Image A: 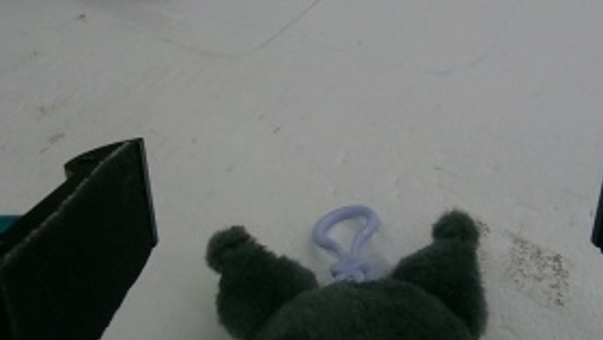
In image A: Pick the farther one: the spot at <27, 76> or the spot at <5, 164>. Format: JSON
{"value": "spot at <27, 76>"}

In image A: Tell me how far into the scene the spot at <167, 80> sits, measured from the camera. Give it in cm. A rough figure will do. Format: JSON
{"value_cm": 29}

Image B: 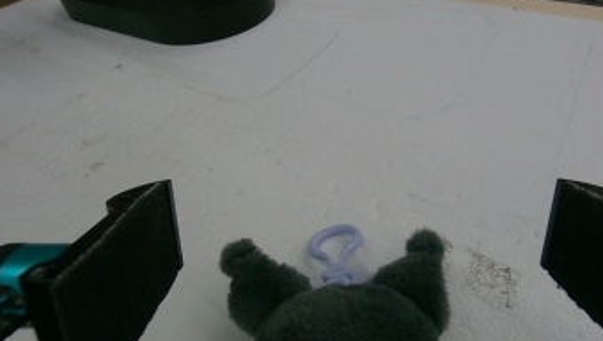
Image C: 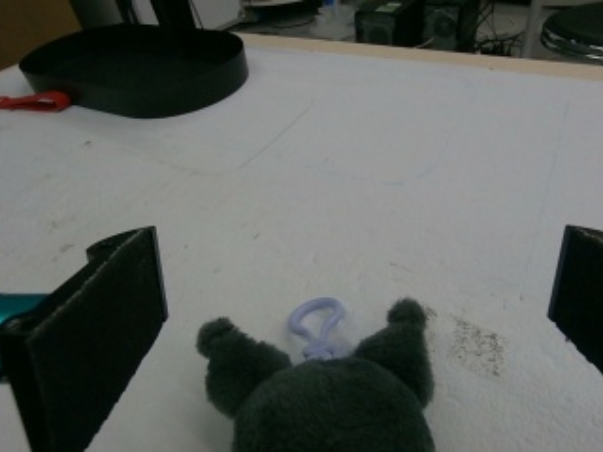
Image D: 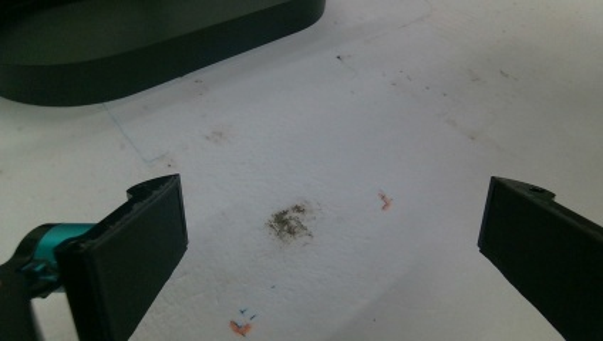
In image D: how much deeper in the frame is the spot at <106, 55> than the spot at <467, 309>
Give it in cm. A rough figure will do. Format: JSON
{"value_cm": 3}

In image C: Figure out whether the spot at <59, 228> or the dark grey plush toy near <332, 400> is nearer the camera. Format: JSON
{"value": "dark grey plush toy near <332, 400>"}

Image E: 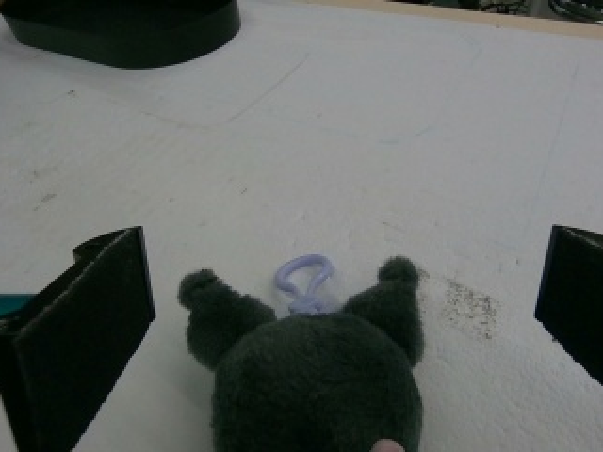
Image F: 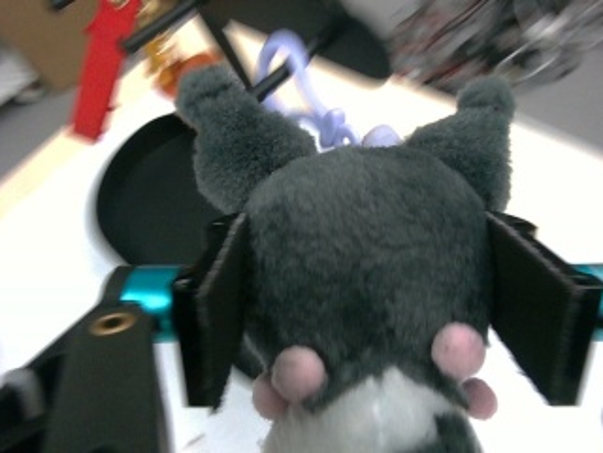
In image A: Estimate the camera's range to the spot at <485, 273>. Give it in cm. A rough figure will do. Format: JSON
{"value_cm": 18}

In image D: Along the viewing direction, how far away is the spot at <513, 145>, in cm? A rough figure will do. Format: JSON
{"value_cm": 22}

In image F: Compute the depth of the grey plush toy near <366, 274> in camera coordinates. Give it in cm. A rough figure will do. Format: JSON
{"value_cm": 8}

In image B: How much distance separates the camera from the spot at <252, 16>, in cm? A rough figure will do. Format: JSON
{"value_cm": 39}

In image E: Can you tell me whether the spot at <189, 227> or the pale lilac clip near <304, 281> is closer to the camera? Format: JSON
{"value": "pale lilac clip near <304, 281>"}

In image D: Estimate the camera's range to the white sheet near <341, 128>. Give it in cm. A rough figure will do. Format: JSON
{"value_cm": 21}

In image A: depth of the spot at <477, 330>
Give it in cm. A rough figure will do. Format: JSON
{"value_cm": 14}

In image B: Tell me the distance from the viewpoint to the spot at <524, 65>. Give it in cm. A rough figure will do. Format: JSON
{"value_cm": 29}

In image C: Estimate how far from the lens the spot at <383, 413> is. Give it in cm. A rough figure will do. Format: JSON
{"value_cm": 12}

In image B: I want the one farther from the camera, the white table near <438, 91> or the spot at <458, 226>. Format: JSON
{"value": "white table near <438, 91>"}

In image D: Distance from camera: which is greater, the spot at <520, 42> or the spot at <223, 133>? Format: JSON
{"value": "spot at <520, 42>"}

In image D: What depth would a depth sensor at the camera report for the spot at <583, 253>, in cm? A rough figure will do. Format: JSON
{"value_cm": 6}

